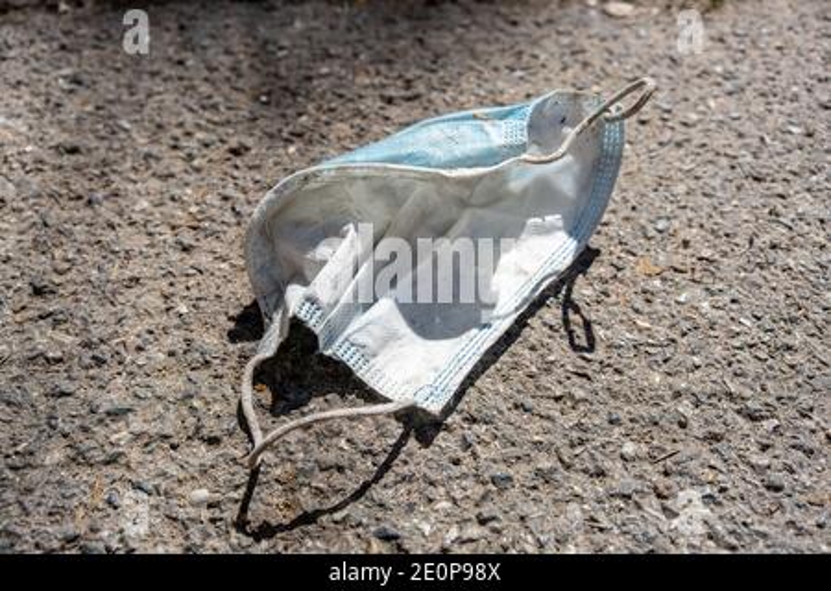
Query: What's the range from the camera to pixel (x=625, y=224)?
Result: 746 millimetres
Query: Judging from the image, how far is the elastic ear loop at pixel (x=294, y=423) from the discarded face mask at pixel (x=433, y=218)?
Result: 137 millimetres
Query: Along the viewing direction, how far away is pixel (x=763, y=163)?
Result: 779 millimetres
